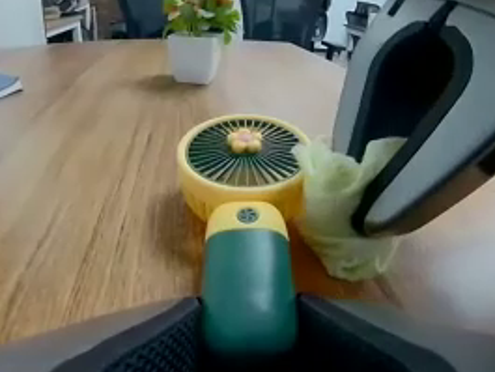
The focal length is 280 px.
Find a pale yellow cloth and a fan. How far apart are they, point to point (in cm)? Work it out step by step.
Pale yellow cloth: at (335, 180), depth ≈ 11.6 cm
Fan: at (236, 156), depth ≈ 13.8 cm
Gap across the image ≈ 4.4 cm
Depth gap = 13.8 − 11.6 = 2.2 cm
Distance = √(gap across the image² + depth gap²) = √(4.4² + 2.2²) = 4.9 cm
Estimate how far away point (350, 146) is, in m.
0.132
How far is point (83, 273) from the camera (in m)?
0.124
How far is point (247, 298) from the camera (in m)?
0.095
